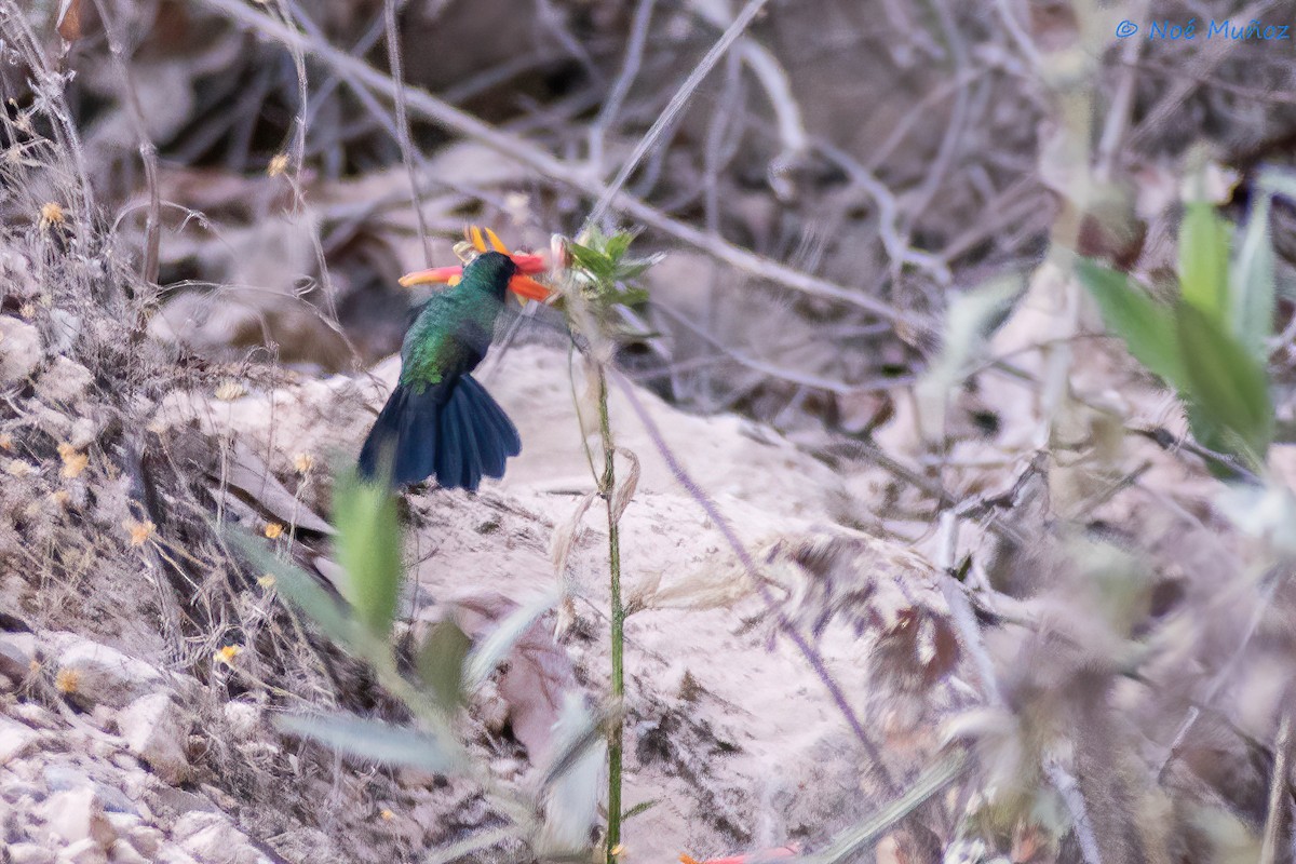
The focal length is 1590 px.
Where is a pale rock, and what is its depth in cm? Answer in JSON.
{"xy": [102, 673], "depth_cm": 39.8}
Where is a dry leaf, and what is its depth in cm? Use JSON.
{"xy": [524, 671], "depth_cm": 43.0}
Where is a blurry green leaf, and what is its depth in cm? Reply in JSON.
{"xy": [377, 741], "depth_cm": 37.0}
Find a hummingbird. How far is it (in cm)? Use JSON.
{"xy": [445, 378], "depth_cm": 44.7}
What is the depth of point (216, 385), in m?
0.476
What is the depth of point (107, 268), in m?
0.464
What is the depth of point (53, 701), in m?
0.387
